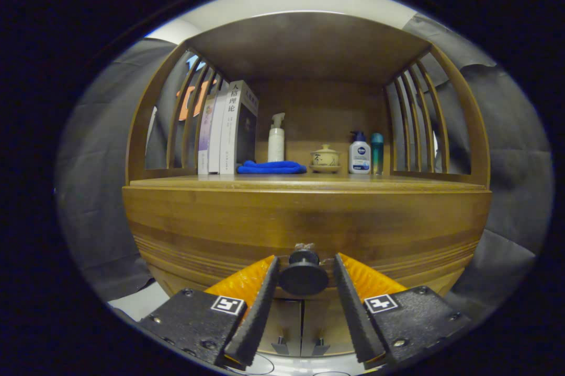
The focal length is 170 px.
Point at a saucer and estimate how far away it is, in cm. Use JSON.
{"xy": [326, 169], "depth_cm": 41.6}
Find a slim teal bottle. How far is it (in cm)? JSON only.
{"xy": [377, 152], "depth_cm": 45.9}
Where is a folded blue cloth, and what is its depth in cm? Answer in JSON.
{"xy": [271, 167], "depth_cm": 35.0}
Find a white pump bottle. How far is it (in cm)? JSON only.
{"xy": [276, 140], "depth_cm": 42.9}
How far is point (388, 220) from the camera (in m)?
0.136
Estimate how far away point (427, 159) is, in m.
0.292
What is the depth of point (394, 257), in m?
0.142
